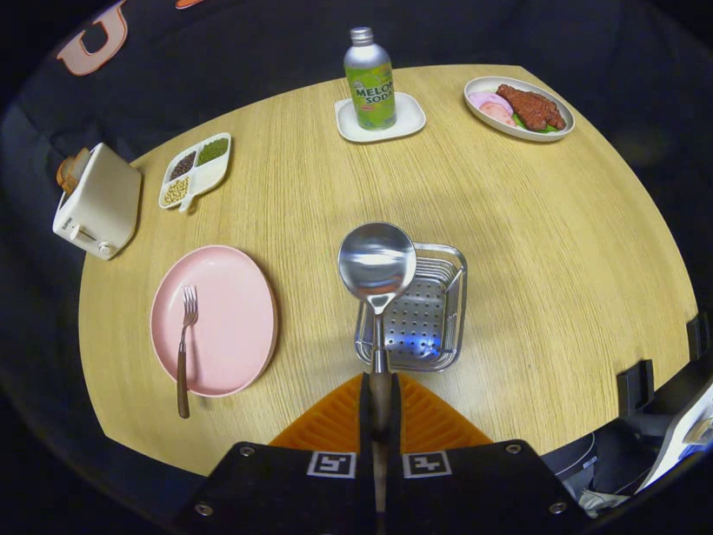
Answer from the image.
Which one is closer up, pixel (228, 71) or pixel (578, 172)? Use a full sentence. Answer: In the depth comparison of pixel (228, 71) and pixel (578, 172), the closer one is pixel (578, 172).
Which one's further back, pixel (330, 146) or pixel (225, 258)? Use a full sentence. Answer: As for pixel (330, 146) and pixel (225, 258), the farther away is pixel (330, 146).
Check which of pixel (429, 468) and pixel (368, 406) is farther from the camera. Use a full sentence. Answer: Of the pair pixel (429, 468) and pixel (368, 406), the one farther out is pixel (368, 406).
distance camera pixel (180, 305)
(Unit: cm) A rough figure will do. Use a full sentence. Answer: The picture puts pixel (180, 305) at a depth of 34 cm.
